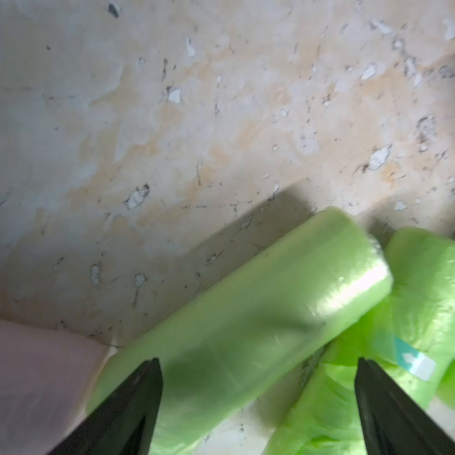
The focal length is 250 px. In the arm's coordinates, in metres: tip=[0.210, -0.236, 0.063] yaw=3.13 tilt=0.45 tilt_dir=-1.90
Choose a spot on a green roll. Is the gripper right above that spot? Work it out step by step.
Green roll: pixel (246, 307)
Spot straight below the gripper: (260, 361)
Error right in the picture ≈ -0.005 m
Error up in the picture ≈ 0.020 m
Picture right, in the arm's axes = (cos(yaw), sin(yaw)) = (cos(3.13), sin(3.13)) = (-1.000, 0.012)
Picture up, in the arm's axes = (-sin(yaw), cos(yaw)) = (-0.012, -1.000)
Move = error right × picture right + error up × picture up = -0.005 × (-1.000, 0.012) + 0.020 × (-0.012, -1.000) = (0.005, -0.020) m
New position = tip + move = (0.210, -0.236) + (0.005, -0.020) = (0.215, -0.256) m
Length of the move = √(0.005² + (-0.020)²) = 0.021 m
Lined up (within 0.02 m)? 0.021 ≥ 0.02, so no
